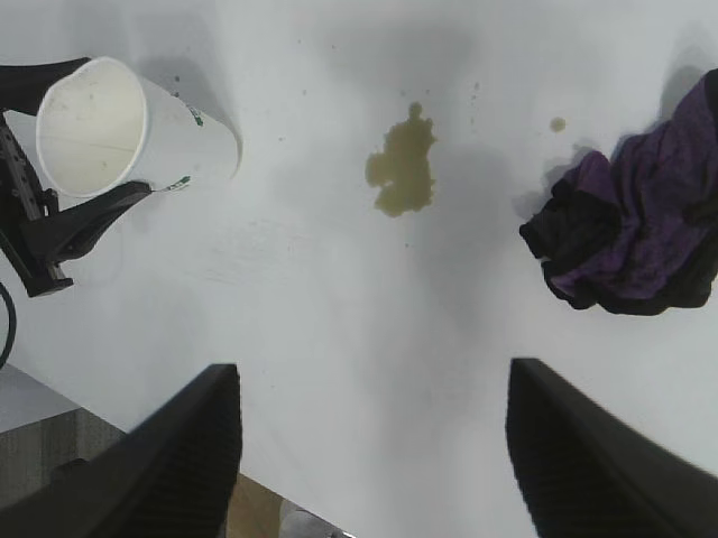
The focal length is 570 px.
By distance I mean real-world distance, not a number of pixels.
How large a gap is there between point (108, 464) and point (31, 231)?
32.8 cm

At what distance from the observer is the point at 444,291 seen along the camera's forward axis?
0.369 m

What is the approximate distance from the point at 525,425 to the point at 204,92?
436 mm

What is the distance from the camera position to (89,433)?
1862 millimetres

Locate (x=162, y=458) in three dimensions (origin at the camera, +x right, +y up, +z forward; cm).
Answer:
(-2.8, -2.9, 8.2)

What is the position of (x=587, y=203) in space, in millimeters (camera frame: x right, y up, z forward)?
(111, 26, 286)

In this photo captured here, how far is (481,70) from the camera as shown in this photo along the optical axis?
1.139ft

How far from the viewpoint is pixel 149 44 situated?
1.684 ft

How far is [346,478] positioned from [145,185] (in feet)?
0.799

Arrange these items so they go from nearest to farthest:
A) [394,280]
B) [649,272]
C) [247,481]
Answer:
[649,272], [394,280], [247,481]

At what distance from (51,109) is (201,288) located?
7.49 inches

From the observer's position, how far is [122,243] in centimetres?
54.2

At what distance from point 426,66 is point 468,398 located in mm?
212

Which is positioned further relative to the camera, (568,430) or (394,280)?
(394,280)

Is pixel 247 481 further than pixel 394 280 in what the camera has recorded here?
Yes

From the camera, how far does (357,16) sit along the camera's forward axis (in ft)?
1.293

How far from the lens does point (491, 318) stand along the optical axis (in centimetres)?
35.3

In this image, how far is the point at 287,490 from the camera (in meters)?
0.442

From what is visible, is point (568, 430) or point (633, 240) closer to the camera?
point (568, 430)

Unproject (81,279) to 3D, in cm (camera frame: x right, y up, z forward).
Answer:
(-28.0, -2.4, 57.7)

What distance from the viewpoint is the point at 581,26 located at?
1.033 ft

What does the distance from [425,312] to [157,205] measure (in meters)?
0.276

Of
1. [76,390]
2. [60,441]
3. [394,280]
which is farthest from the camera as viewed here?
[60,441]
